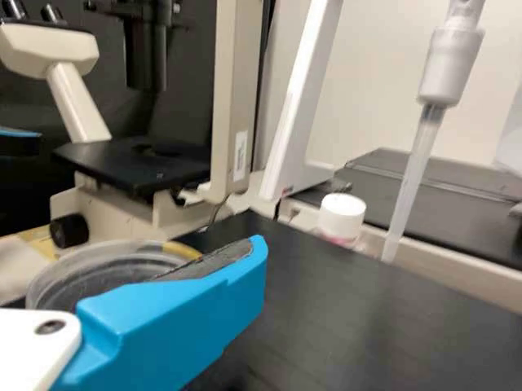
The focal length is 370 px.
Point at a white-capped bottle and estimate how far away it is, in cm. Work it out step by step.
Pixel: (342, 213)
Edge pixels: (319, 211), (361, 223)
Span in the image = sqrt((361 - 319)^2 + (223 - 211)^2) = 44 px
Real span: about 3.9 cm
Depth = focal length * real span / span in the image = 370 * 3.9 / 44 = 32.8 cm
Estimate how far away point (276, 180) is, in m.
0.401
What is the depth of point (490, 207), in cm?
49.8
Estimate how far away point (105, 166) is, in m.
0.422
